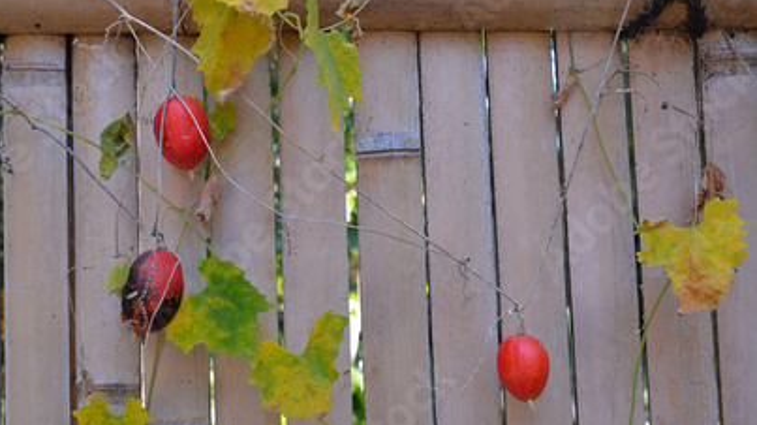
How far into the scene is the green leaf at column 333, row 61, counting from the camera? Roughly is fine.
Depth: 96 centimetres.
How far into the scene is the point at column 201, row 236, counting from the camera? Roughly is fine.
Depth: 105 centimetres.
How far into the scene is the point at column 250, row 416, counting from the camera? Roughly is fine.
Depth: 105 centimetres.
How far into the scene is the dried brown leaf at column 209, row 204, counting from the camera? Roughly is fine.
Depth: 105 centimetres.
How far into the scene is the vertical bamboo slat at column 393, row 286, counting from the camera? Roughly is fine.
Depth: 106 centimetres.
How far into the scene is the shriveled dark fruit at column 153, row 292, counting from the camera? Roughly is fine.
Depth: 99 centimetres.
